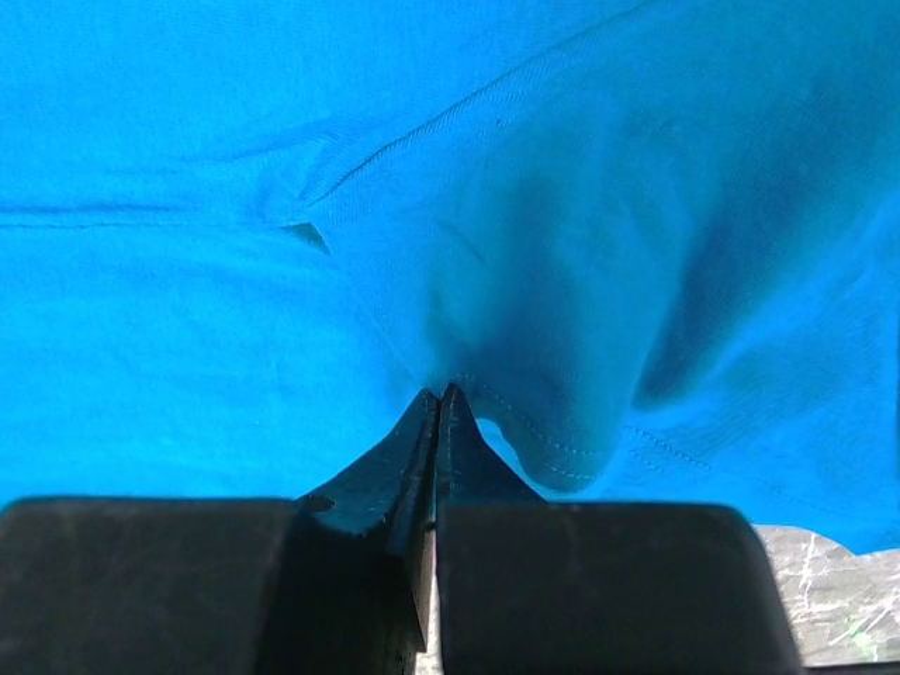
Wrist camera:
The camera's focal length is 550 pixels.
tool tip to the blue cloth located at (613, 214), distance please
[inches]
2.6 in away.
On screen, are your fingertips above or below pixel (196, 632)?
The fingertips appear above pixel (196, 632) in the picture.
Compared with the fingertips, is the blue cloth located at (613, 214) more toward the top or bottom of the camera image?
The blue cloth located at (613, 214) is closer to the top edge than the fingertips.
